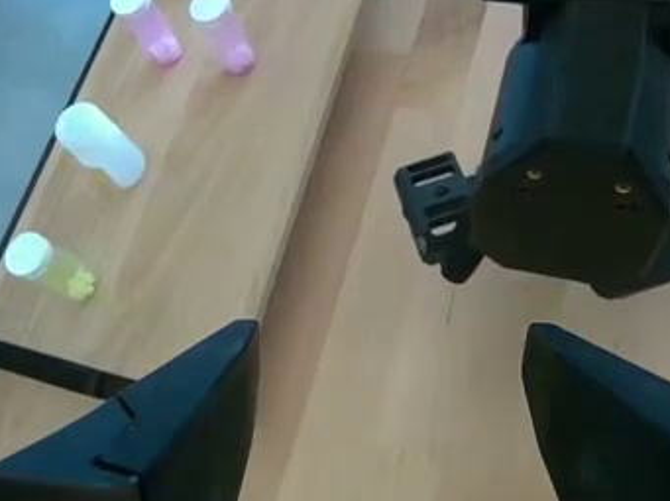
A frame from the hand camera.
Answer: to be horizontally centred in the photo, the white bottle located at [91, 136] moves right.
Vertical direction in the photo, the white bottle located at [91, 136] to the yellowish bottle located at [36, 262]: down.
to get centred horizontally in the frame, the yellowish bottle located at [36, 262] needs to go right.
